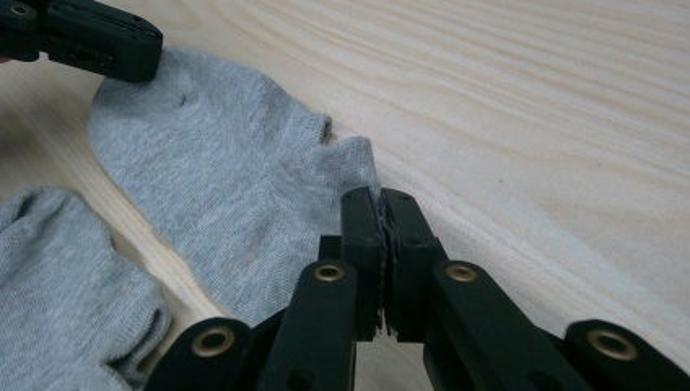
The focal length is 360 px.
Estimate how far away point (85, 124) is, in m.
0.18
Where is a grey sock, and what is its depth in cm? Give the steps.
Position in the image: (213, 152)
Edges: (163, 235), (277, 85)
Apparent size = √((277 - 163)² + (235 - 85)²) = 188 px
Physical size ≈ 7.7 cm
Distance = focal length · physical size / apparent size = 360 · 7.7 / 188 = 14.7 cm
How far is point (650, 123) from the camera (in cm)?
12.6
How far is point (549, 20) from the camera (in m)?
0.16
